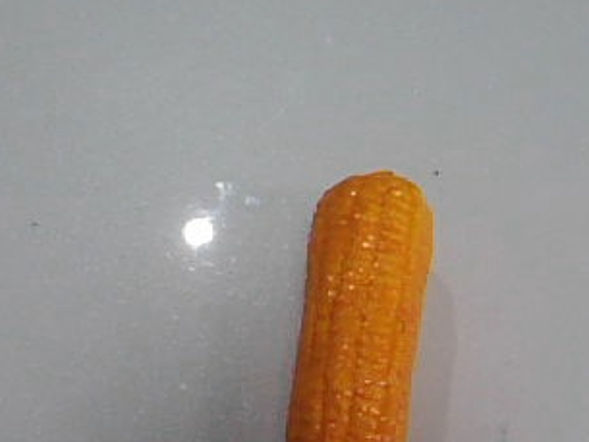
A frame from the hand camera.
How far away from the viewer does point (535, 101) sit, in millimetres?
I'd estimate 401 mm.

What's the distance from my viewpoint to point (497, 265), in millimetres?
Roughly 361 mm from the viewpoint.

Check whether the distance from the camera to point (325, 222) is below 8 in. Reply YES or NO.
NO

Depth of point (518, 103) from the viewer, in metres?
Approximately 0.401 m.

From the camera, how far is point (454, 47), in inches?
Roughly 16.5 in.

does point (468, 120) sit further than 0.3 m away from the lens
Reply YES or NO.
YES

